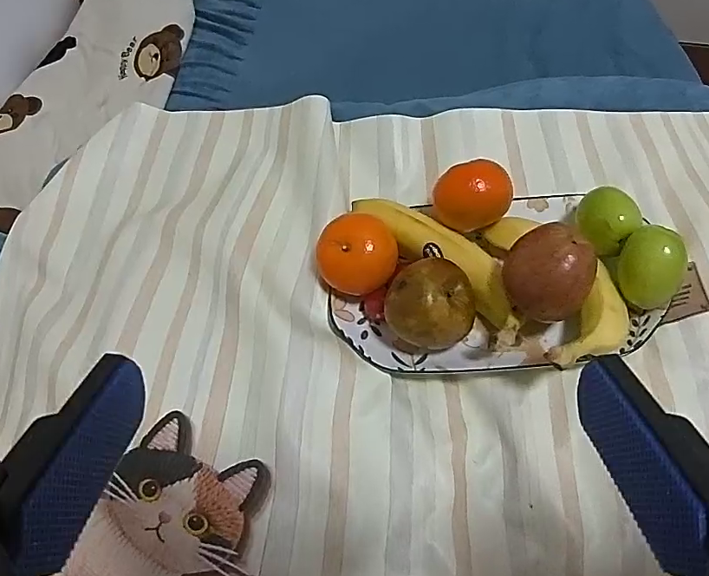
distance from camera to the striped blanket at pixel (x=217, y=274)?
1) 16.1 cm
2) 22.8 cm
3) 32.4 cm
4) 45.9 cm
4) 45.9 cm
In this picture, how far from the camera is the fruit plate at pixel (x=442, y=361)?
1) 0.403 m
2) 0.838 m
1) 0.403 m
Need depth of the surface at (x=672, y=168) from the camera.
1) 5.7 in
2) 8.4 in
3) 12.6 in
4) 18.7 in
4) 18.7 in
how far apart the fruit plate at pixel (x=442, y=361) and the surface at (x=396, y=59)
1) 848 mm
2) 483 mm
1) 848 mm
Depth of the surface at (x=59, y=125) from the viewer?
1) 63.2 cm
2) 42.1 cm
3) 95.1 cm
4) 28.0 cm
3) 95.1 cm
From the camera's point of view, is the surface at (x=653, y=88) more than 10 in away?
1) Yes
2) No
1) Yes
